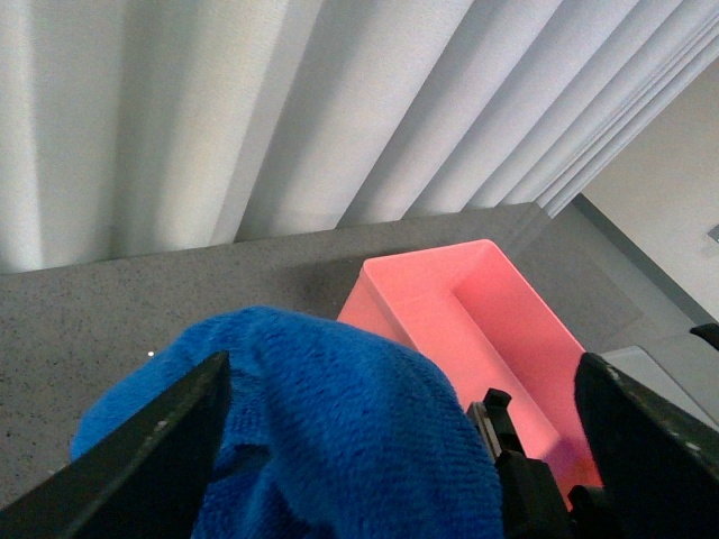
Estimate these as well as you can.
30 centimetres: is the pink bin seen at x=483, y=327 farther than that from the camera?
yes

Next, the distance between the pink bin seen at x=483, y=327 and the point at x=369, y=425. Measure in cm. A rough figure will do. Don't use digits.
fifty-seven centimetres

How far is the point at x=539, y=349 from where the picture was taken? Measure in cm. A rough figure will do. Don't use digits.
fifty-eight centimetres

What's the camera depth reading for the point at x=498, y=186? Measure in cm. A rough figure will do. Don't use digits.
ninety-five centimetres

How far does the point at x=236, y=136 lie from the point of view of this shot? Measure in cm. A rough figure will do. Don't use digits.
forty centimetres

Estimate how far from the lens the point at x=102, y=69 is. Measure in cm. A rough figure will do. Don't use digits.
thirty-three centimetres

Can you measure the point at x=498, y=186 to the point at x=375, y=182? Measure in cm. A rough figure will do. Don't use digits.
thirty-eight centimetres

